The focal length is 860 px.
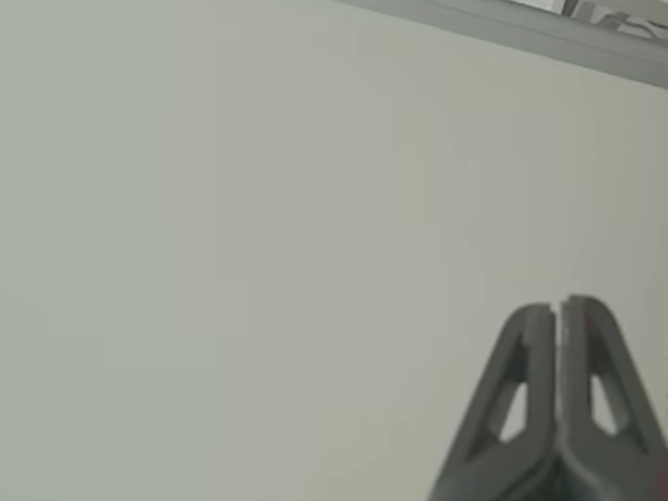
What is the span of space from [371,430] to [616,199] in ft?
1.101

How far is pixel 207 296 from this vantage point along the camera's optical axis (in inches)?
31.83

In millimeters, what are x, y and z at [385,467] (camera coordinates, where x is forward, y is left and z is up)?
(895, -54, -217)

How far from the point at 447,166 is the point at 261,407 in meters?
0.307

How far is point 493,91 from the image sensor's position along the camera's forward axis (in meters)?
0.679

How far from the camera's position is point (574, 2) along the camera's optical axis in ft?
2.092

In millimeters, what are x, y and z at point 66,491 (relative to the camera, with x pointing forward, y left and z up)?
(945, 251, -233)

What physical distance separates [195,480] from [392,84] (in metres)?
0.463

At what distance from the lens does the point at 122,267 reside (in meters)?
0.802

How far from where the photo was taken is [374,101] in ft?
2.282

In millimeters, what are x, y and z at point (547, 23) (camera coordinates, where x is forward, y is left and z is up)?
(638, -161, 174)

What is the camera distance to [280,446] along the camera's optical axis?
0.890 m

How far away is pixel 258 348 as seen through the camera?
2.727ft

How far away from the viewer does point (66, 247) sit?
799 millimetres

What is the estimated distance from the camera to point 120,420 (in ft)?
2.926

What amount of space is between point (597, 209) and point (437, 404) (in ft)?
0.841
